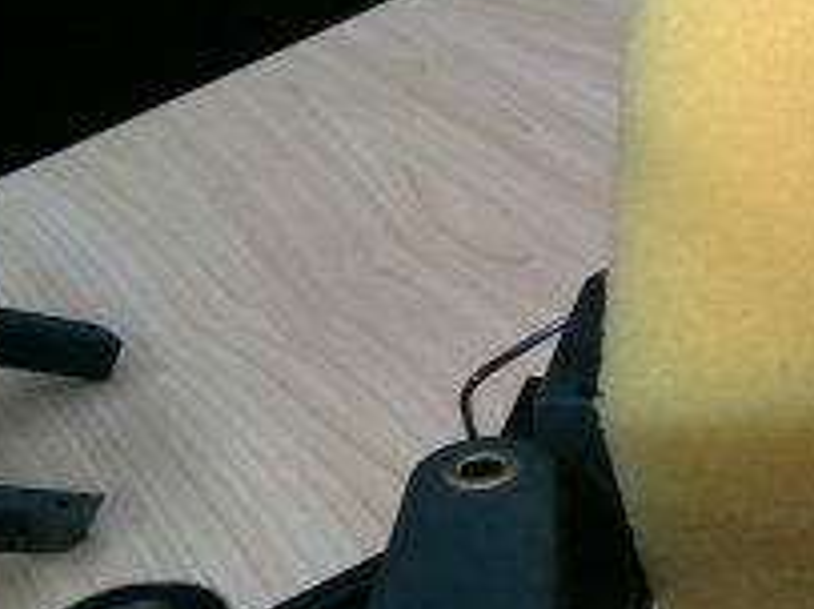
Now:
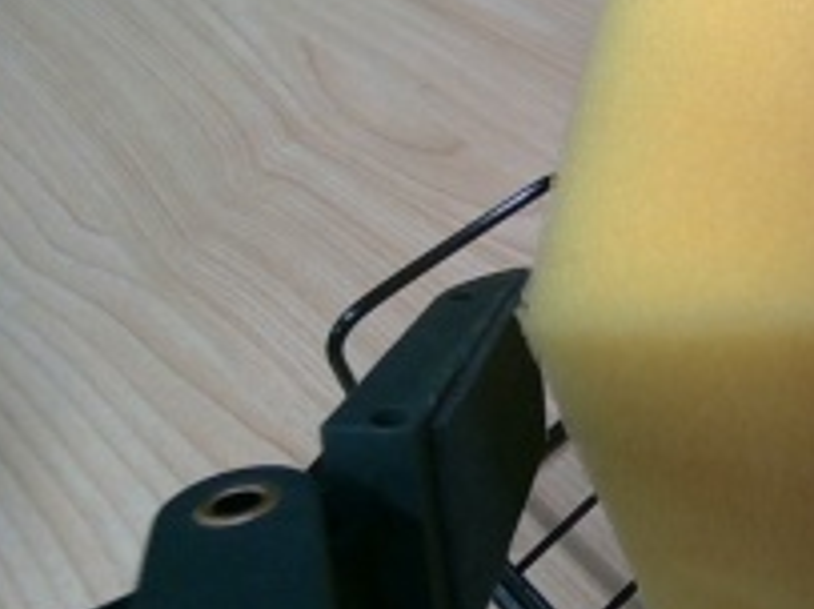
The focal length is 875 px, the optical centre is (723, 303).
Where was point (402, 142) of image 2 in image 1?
[485, 252]
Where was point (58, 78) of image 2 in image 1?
[212, 184]
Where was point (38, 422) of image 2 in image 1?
[207, 446]
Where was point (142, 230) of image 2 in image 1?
[283, 307]
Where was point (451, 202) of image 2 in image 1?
[522, 300]
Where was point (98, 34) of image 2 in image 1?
[243, 151]
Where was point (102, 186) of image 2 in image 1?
[250, 271]
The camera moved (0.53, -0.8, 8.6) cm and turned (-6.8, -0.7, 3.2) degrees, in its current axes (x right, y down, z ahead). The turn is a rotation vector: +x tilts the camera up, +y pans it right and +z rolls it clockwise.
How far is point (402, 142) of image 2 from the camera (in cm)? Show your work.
Same point in image 1: (485, 252)
Lens distortion: small
With the camera's turn undone = (485, 252) rotated by (6.8, 0.7, -3.2) degrees = (488, 160)
Shift in x = 488 - 402 = 86 px
Pixels from centre = 488 - 723 = -235 px
Depth = (focal length · move right - pixels from centre · move ahead) / shift = (875 · 0.53 - (-235) · 8.6) / 86 = (463.75 - (-2021)) / 86 = 2484.75 / 86 = 28.9 cm
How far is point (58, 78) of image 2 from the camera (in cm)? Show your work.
Same point in image 1: (212, 184)
Lens distortion: too large to triangulate
Depth ≈ 32.6 cm
